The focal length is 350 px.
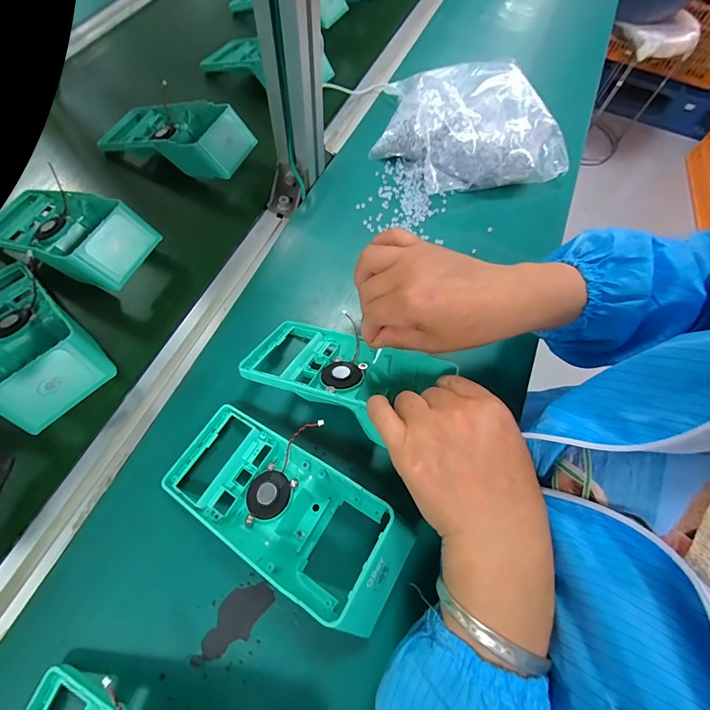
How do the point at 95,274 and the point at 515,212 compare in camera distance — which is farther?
the point at 515,212

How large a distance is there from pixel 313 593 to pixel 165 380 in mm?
220

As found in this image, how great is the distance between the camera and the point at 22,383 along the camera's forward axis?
270 millimetres

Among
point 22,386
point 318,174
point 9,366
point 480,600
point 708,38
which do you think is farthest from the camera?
point 708,38

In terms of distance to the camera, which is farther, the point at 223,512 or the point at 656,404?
the point at 223,512

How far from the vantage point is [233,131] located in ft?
1.364

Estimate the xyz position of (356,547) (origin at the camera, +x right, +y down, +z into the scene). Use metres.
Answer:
(0.001, 0.151, 0.278)

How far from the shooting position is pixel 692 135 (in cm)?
172.0

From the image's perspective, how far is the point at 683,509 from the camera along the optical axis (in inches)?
6.75

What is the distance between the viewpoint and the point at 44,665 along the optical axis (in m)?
0.234

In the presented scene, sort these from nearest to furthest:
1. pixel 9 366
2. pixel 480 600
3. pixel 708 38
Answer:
pixel 480 600 < pixel 9 366 < pixel 708 38

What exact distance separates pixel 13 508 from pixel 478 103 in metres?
0.626

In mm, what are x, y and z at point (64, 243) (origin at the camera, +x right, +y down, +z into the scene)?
(-298, -115, 362)

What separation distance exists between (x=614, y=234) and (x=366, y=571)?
0.299 metres

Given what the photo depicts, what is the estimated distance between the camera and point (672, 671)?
5.33 inches

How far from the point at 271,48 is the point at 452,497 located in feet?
1.242

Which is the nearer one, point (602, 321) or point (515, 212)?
point (602, 321)

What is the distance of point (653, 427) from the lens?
0.177 metres

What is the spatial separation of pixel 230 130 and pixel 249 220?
0.106 m

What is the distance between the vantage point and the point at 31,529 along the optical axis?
0.904ft

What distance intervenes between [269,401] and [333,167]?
1.012 feet

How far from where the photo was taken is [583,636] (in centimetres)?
16.3

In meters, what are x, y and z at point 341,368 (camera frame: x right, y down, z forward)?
(-0.012, 0.012, 0.305)
